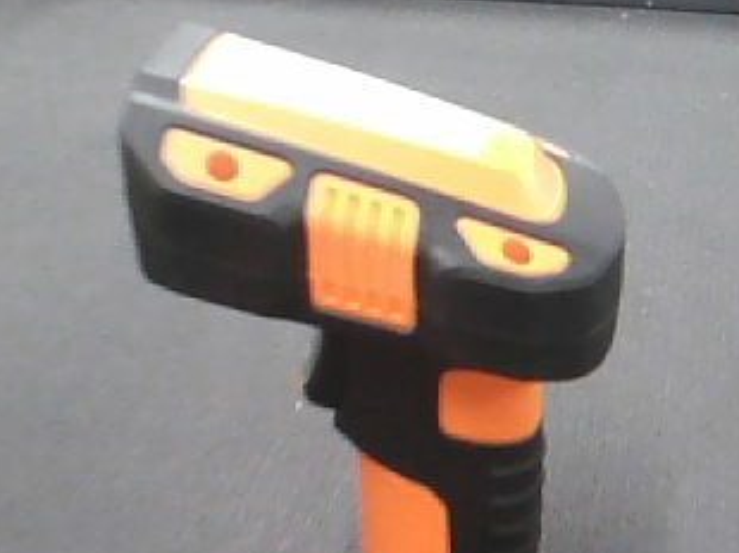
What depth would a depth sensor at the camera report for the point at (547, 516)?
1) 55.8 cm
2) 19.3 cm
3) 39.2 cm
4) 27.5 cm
3
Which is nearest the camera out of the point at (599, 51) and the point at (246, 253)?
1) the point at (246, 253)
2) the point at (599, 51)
1
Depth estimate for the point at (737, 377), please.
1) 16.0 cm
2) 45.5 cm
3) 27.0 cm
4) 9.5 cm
2
